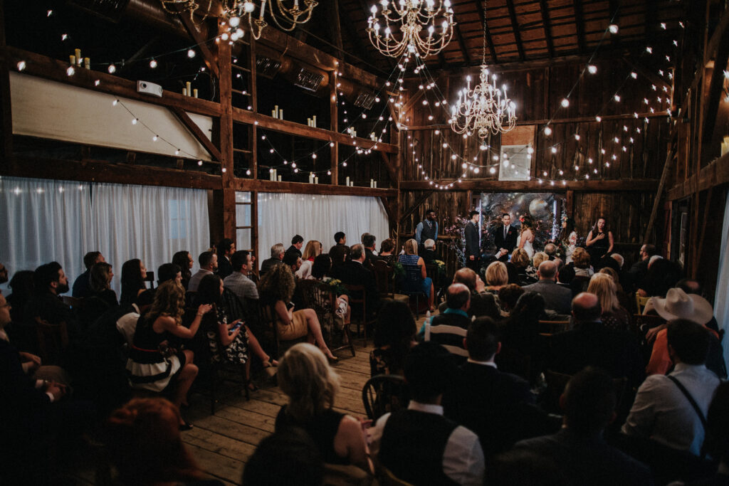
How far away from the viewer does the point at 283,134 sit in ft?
37.1

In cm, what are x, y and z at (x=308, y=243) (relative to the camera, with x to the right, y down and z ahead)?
(-86, 1, 686)

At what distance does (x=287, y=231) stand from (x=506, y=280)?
5.50 m

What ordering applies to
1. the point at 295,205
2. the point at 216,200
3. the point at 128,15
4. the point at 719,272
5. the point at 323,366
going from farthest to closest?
the point at 295,205, the point at 216,200, the point at 128,15, the point at 719,272, the point at 323,366

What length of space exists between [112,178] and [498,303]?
194 inches

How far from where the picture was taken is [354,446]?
76.7 inches

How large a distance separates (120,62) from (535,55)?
884 centimetres

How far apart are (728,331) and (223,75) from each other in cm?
733

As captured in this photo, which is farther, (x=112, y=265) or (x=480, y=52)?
(x=480, y=52)

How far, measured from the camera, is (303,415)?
1.95 meters

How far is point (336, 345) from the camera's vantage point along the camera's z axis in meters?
6.07

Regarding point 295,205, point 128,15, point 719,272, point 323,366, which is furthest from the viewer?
point 295,205

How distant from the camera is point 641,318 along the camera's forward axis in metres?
3.92

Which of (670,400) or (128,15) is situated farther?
(128,15)

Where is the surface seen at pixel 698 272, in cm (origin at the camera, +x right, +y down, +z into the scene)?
(374, 33, 501)

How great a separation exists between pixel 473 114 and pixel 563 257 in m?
3.70

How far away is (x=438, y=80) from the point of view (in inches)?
456

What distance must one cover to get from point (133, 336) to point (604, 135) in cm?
1018

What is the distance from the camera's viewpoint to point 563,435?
1646 millimetres

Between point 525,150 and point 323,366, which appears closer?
point 323,366

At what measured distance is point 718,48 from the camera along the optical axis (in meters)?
4.18

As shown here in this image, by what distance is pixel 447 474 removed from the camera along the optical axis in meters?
1.65

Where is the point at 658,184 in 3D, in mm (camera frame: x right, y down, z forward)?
(6196, -1229, 9406)
